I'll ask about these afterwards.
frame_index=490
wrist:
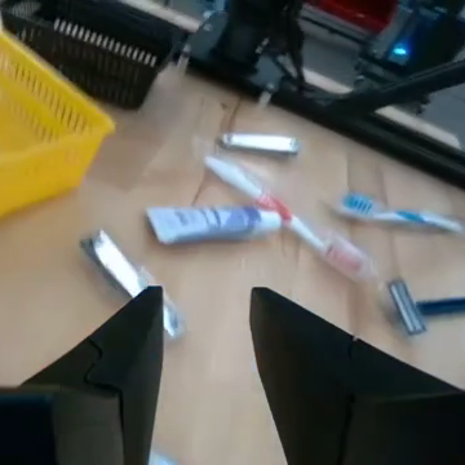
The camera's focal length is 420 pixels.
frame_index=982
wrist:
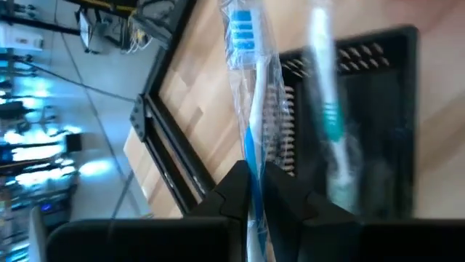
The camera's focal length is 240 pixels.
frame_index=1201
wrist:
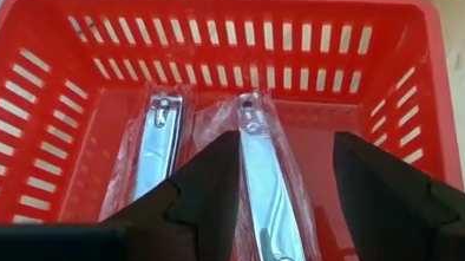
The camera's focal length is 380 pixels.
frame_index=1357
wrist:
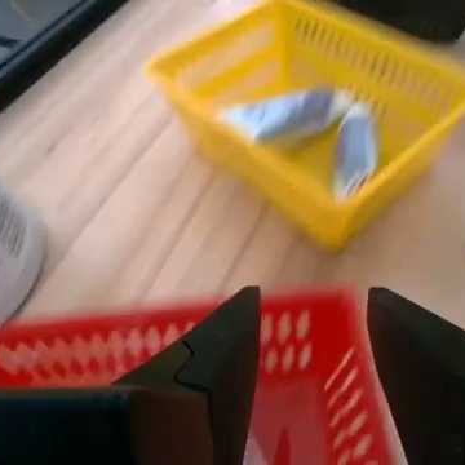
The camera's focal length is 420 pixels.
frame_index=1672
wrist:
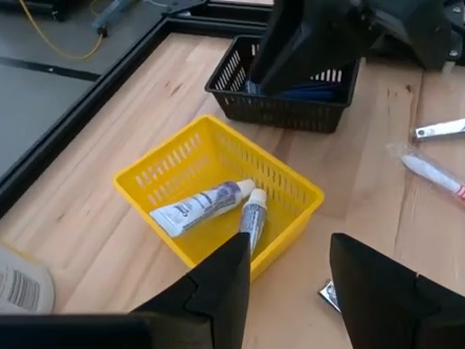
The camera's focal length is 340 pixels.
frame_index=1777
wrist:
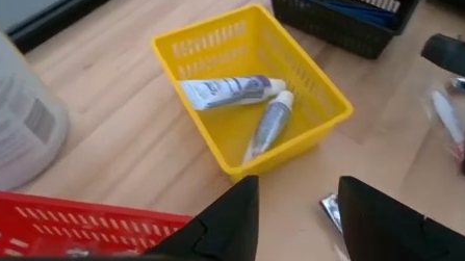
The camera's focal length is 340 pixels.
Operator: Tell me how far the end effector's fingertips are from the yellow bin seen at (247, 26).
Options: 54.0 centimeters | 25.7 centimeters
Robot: 25.7 centimeters
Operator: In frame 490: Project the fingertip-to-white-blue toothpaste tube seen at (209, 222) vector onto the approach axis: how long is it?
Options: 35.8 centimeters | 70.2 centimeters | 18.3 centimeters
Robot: 18.3 centimeters
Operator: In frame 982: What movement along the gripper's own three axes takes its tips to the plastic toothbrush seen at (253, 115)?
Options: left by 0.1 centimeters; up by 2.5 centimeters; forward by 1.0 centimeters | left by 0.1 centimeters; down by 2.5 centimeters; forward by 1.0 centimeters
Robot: left by 0.1 centimeters; up by 2.5 centimeters; forward by 1.0 centimeters
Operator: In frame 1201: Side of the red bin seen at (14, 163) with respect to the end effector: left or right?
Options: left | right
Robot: left
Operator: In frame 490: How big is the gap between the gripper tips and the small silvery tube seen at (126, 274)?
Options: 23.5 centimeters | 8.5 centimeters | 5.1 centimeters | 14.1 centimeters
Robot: 14.1 centimeters
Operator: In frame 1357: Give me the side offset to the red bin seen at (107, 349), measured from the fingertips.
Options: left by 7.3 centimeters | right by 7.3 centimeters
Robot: left by 7.3 centimeters
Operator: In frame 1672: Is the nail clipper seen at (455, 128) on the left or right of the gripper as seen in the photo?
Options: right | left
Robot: right
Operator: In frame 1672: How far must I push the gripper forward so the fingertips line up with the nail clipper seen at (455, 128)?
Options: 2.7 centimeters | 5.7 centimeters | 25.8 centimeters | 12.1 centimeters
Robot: 25.8 centimeters
